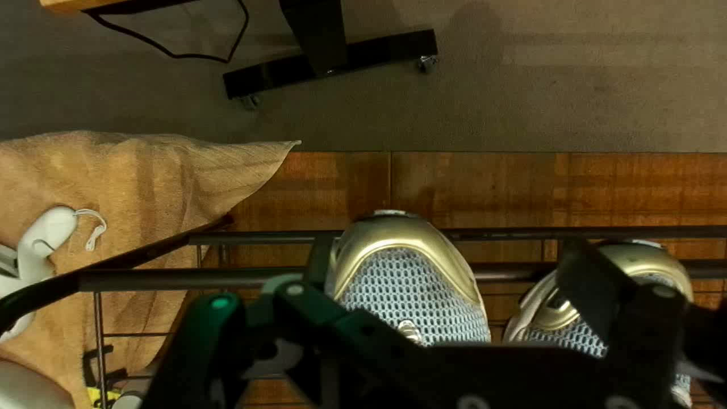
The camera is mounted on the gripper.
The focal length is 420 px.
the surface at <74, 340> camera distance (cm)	55
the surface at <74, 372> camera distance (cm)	56
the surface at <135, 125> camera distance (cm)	118
